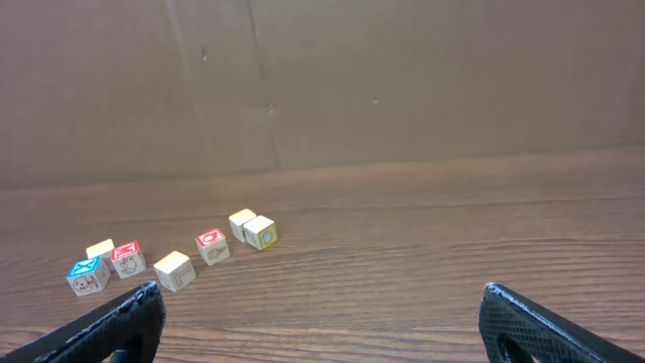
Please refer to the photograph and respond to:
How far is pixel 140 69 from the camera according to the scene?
1.995 feet

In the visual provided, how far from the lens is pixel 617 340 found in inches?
10.12

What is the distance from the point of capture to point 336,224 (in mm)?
456

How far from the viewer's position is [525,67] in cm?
53.2

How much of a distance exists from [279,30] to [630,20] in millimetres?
540

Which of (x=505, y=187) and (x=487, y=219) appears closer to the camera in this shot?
(x=487, y=219)

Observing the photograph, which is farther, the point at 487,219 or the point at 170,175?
the point at 170,175

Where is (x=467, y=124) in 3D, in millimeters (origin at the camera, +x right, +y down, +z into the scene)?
(264, -99, 582)

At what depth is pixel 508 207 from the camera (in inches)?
17.29

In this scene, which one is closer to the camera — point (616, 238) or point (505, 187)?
point (616, 238)

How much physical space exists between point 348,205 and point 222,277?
209 millimetres

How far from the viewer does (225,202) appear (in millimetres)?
560

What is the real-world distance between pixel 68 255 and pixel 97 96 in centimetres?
33.7

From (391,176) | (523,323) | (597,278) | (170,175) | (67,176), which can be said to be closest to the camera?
(523,323)

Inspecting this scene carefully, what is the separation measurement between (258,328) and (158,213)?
1.096 feet

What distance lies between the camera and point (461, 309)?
11.92 inches

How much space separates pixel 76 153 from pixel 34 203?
126mm

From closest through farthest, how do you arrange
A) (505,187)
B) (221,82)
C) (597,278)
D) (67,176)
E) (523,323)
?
(523,323) → (597,278) → (505,187) → (221,82) → (67,176)

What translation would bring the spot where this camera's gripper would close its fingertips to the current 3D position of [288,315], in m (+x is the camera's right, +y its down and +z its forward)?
(-0.030, 0.099, 0.228)

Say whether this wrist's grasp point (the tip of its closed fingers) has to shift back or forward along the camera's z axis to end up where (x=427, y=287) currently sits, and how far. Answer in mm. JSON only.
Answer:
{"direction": "forward", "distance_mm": 236}

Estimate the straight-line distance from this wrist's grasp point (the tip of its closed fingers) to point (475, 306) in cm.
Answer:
26.7

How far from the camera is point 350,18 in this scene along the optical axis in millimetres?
531

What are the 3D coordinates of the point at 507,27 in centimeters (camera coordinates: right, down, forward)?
(29.7, -24.1, 51.1)

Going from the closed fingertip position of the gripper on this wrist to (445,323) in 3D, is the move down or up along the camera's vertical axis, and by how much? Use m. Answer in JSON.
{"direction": "down", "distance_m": 0.093}

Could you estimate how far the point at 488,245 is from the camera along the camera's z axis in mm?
375

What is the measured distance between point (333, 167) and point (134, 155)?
425 mm

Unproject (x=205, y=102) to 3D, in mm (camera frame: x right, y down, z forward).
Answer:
(-218, -148, 620)
